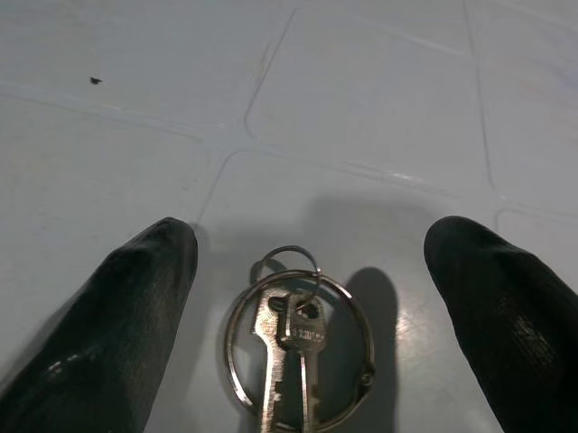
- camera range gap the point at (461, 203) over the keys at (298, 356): 2in
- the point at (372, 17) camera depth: 8in
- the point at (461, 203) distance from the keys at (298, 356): 4in
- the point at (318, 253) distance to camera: 5in
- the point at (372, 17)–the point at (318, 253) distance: 6in
